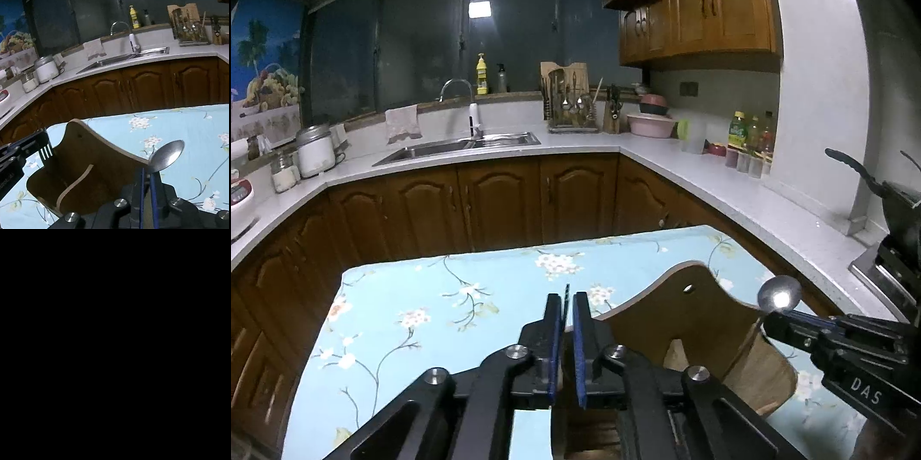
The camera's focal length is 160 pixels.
For point (190,78) versus the silver metal fork near (46,153), closer to the camera is the silver metal fork near (46,153).
The silver metal spoon near (167,156) and point (109,20) differ in depth, and the closer of them is the silver metal spoon near (167,156).
In the depth comparison of point (74,59) and point (162,157), the closer one is point (162,157).
In the depth comparison of point (193,56) and point (65,194), the closer one is point (65,194).
